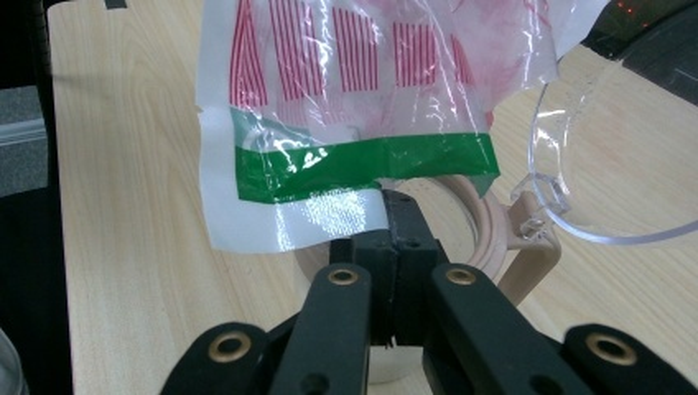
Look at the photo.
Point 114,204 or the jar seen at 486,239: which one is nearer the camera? the jar seen at 486,239
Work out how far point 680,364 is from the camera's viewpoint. approximately 0.200 m
